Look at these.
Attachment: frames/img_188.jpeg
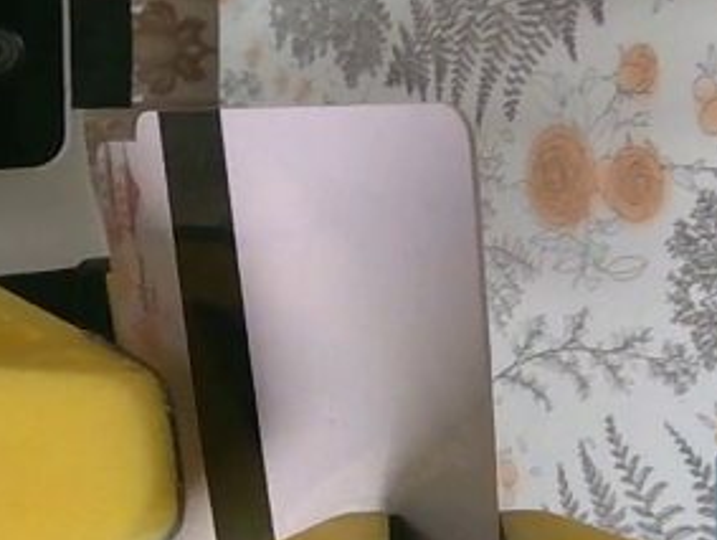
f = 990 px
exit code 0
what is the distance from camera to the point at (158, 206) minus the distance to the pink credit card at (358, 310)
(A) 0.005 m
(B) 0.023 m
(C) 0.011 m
B
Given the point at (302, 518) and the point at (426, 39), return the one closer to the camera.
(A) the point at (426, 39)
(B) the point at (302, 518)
B
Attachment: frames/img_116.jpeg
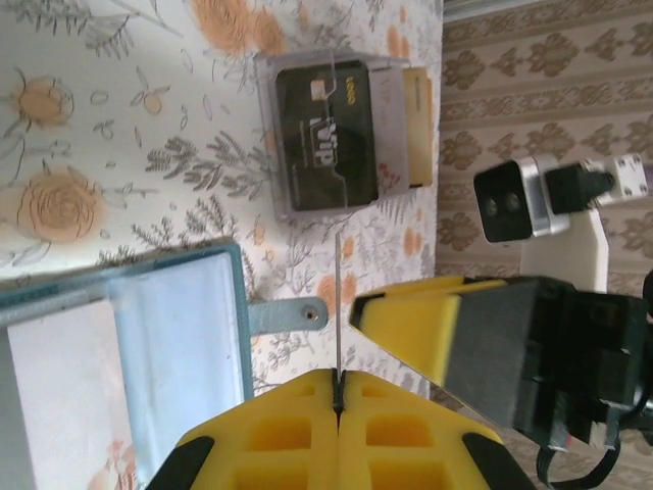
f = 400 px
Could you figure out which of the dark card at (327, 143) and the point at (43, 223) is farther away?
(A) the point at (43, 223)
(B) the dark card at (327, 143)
B
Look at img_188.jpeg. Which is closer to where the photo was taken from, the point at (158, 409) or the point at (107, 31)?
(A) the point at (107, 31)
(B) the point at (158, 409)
B
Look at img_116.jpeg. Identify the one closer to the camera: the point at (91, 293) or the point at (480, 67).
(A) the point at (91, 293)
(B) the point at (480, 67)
A
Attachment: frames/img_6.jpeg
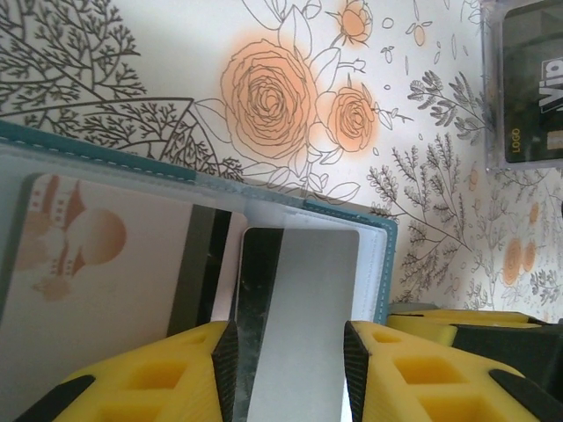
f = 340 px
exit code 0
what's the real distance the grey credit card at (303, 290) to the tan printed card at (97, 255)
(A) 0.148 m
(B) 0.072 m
B
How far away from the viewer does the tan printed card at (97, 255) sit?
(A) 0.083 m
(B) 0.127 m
A
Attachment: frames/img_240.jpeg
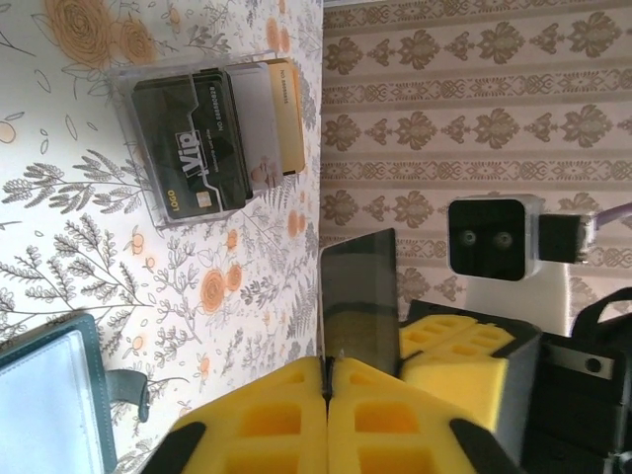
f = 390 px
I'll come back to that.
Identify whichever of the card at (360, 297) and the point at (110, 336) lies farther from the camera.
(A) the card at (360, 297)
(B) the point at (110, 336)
B
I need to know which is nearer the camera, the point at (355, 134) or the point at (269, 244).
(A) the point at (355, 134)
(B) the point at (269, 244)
B
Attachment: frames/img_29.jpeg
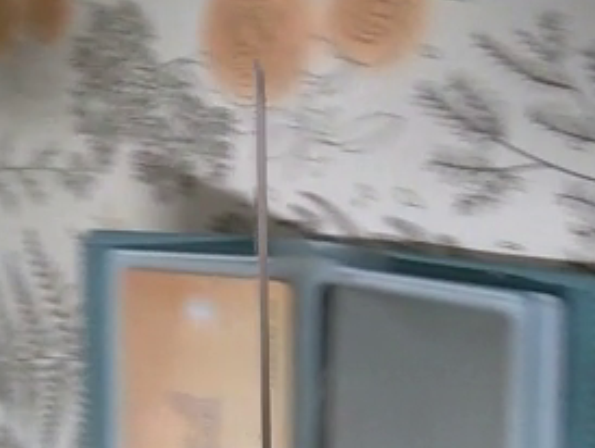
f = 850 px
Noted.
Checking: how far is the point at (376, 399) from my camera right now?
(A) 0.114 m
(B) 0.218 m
B
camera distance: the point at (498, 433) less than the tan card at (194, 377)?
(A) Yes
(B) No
A
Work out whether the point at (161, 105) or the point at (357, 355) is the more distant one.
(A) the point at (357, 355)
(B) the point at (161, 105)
B
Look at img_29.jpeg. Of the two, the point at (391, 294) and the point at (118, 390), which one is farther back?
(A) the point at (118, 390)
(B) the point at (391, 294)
A
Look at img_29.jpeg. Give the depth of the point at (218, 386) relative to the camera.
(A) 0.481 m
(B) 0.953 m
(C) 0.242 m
C
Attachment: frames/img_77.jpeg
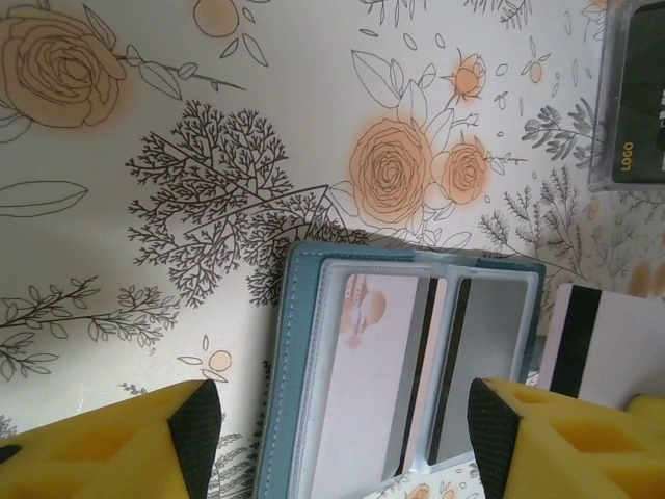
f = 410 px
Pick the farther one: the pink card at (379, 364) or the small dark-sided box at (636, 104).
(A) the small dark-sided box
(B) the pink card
A
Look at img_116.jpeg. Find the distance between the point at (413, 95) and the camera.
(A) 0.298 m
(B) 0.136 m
A
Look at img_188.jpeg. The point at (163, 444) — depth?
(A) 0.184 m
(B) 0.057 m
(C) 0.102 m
C
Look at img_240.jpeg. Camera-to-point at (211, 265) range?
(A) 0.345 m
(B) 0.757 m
A
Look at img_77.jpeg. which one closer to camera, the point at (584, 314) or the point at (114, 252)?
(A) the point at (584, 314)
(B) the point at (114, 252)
B
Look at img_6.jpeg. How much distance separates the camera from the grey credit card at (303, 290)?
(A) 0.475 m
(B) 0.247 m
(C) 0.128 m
C
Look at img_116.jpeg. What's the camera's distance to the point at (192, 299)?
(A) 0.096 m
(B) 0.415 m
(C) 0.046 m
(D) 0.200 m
D
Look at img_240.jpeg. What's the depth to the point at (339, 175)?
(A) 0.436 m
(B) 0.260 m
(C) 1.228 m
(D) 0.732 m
D
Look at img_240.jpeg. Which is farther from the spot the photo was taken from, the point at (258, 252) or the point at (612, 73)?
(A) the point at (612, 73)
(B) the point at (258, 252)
A
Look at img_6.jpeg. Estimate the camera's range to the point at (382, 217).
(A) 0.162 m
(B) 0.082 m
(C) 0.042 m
A
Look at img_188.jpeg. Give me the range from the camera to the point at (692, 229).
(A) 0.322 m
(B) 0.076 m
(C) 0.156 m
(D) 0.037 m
A
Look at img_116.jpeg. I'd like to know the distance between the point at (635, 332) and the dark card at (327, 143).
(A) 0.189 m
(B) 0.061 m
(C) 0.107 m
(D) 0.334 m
A
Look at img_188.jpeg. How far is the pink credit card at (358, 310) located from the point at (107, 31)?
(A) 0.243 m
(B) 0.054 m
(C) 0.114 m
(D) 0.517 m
C
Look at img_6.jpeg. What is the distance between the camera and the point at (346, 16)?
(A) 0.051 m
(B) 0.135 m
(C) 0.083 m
B
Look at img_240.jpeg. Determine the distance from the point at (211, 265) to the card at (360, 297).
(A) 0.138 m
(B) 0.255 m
B
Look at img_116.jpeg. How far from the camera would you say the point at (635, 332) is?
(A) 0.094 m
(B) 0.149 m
B
